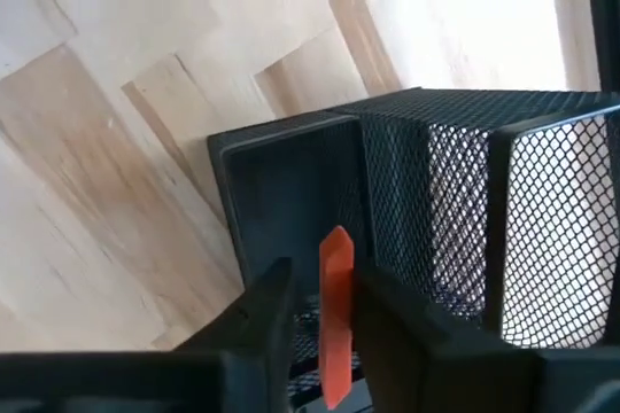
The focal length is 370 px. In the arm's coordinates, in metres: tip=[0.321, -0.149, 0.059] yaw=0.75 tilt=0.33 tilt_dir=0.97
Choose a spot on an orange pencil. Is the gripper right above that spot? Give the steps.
Orange pencil: pixel (334, 310)
Where the gripper would land: (268, 206)
Gap right in the image ≈ -0.005 m (measured parallel to the ground, though from here the point appears right of the landing spot)
Gap up in the image ≈ -0.004 m
Image right, in the arm's axes = (cos(yaw), sin(yaw)) = (cos(0.75), sin(0.75)) = (0.732, 0.682)
Image up, in the arm's axes = (-sin(yaw), cos(yaw)) = (-0.682, 0.732)
Move = gap right * image right + gap up * image up = -0.005 * (0.732, 0.682) + (-0.004) * (-0.682, 0.732) = (-0.001, -0.006) m
Goal = tip + move = (0.321, -0.149) + (-0.001, -0.006) = (0.320, -0.155) m
Distance to move = sqrt((-0.001)^2 + (-0.006)^2) = 0.006 m
Lined up (within 0.02 m)? 0.006 < 0.02, so yes
